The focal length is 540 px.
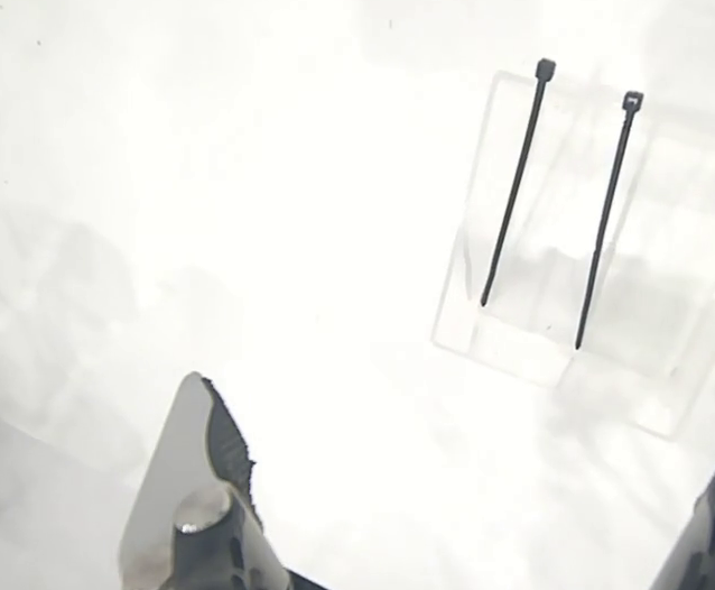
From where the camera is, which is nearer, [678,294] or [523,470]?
[678,294]

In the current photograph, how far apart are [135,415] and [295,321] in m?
0.162

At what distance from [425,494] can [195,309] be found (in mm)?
163

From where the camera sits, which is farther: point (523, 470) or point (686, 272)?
point (523, 470)

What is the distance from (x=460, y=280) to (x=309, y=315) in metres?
0.085

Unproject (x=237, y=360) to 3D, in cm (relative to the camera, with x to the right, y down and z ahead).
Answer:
(-5.9, 3.8, 30.2)

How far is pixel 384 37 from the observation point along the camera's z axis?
0.690ft

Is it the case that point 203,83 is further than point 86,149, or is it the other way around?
point 86,149

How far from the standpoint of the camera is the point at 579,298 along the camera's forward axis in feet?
0.609

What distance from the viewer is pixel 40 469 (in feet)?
7.167

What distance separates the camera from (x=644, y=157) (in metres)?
0.164

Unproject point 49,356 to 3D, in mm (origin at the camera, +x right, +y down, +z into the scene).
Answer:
(-196, 45, 400)

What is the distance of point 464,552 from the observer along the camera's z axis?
24.5 cm

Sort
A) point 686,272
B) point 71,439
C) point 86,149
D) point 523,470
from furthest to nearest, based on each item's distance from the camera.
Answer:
point 71,439 > point 86,149 > point 523,470 > point 686,272

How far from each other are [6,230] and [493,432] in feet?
1.091

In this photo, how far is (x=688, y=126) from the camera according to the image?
15.4cm

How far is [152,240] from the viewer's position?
1.030ft

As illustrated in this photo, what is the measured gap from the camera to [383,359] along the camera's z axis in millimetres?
246

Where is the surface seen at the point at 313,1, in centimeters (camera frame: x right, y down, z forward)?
(-1.2, -11.5, 22.5)

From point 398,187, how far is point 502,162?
0.047m

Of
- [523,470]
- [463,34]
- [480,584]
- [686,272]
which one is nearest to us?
[686,272]

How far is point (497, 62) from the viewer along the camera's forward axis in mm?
187

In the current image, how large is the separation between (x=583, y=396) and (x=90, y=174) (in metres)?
0.288
